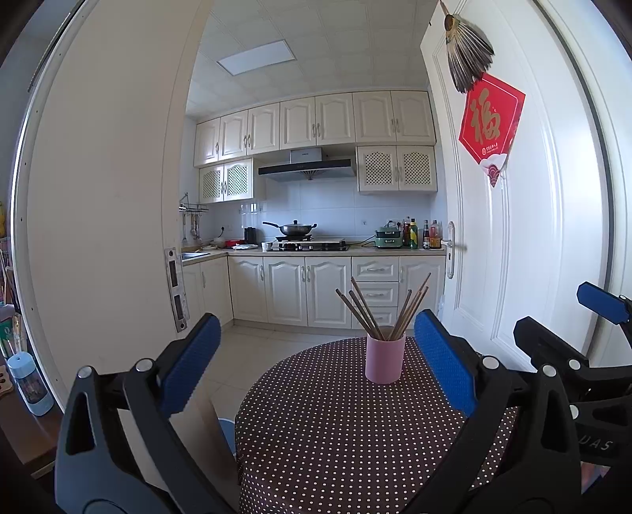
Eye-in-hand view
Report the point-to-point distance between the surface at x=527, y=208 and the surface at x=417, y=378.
50.1 centimetres
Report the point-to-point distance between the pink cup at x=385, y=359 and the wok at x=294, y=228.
197.5 centimetres
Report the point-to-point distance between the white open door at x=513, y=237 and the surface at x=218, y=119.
281.9 centimetres
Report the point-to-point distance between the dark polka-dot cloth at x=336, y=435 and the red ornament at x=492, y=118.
87.8 centimetres
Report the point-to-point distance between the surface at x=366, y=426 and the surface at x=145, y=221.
46.2 centimetres
